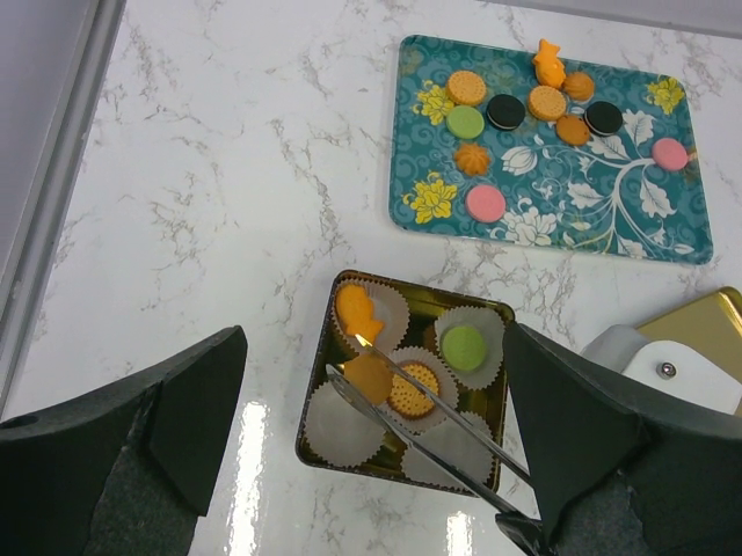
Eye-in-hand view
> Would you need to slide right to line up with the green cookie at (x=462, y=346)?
yes
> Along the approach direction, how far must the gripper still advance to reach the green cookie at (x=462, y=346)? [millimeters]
150 mm
